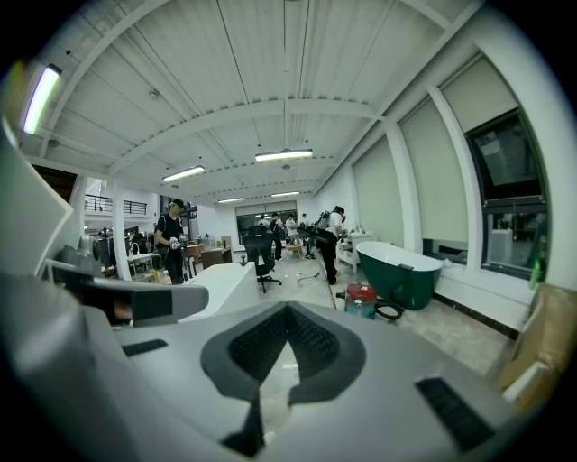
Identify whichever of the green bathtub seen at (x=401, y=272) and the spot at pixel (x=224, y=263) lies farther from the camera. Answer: That's the spot at pixel (x=224, y=263).
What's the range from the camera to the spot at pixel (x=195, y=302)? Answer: It's 0.1 meters away.
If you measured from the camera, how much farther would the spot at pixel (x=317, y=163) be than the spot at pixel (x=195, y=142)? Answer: Around 1.5 meters deeper.
